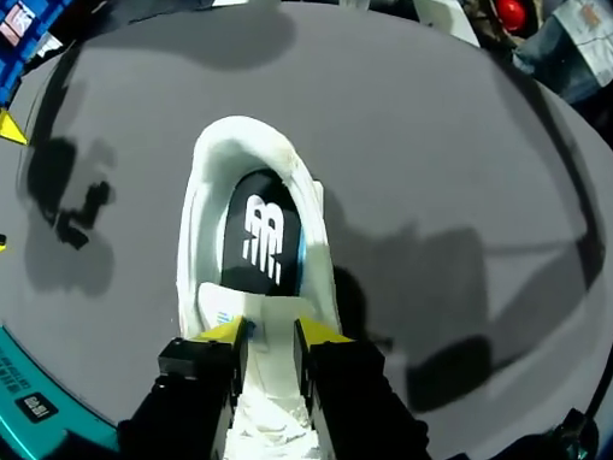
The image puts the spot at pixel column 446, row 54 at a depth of 9.4 inches.
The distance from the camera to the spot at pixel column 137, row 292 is 8.3 inches.
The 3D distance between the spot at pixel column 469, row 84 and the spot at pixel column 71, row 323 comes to 23.2 inches.
